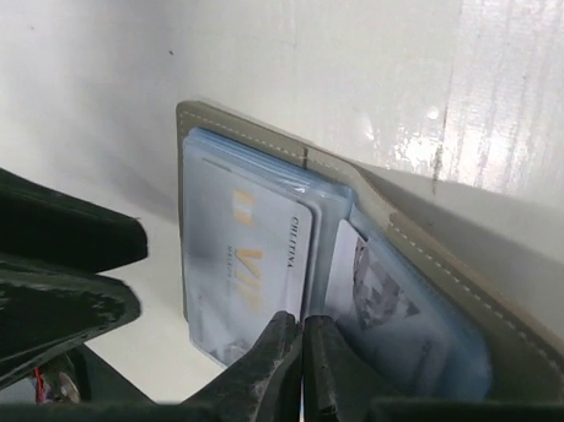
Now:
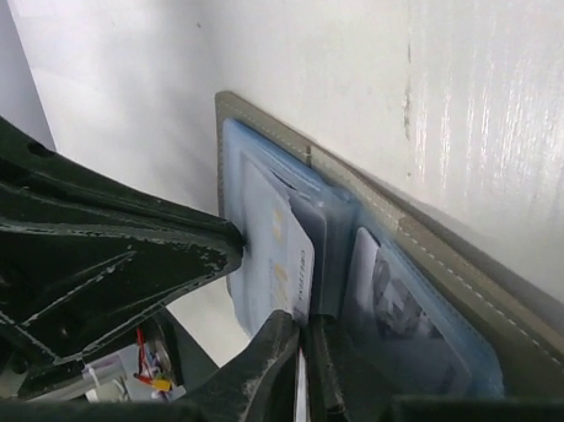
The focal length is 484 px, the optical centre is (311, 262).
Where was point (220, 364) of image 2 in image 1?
[154, 396]
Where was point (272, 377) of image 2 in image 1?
on the gripper
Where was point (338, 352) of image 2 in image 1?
on the gripper
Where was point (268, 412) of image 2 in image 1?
on the gripper
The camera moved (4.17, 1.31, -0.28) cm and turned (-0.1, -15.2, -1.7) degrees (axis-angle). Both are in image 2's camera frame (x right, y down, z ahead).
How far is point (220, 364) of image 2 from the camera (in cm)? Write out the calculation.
In image 1: (154, 396)
Lens distortion: small
Without the rotation = (154, 396) rotated by (0.1, 15.2, 1.7) degrees = (284, 386)
Shift in x = 284 - 220 = 64 px
Pixels from centre = 284 - 311 = -27 px
Depth = (focal length * move right - pixels from centre * move ahead) / shift = (484 * 4.17 - (-27) * (-0.28)) / 64 = (2018.28 - 7.56) / 64 = 2010.72 / 64 = 31.4 cm
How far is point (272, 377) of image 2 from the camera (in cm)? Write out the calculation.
In image 1: it moves with the camera, so can't triangulate
Depth: about 8.9 cm
